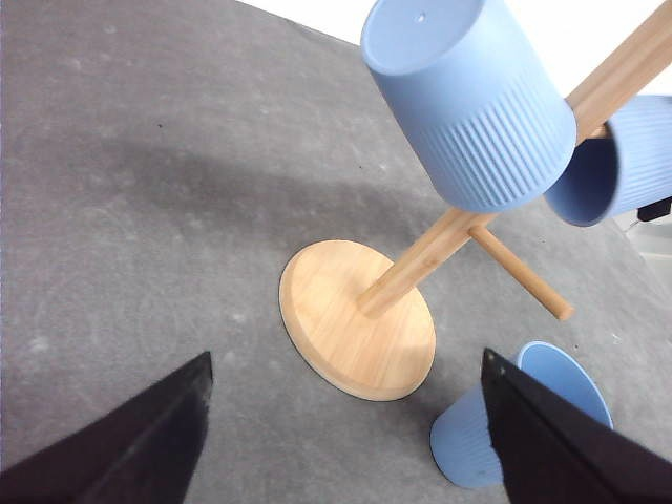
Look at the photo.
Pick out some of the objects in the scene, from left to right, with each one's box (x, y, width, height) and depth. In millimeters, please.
- wooden mug rack: [279, 0, 393, 400]; 396 mm
- blue ribbed cup: [361, 0, 215, 213]; 188 mm
- blue ribbed cup: [430, 341, 183, 147]; 340 mm

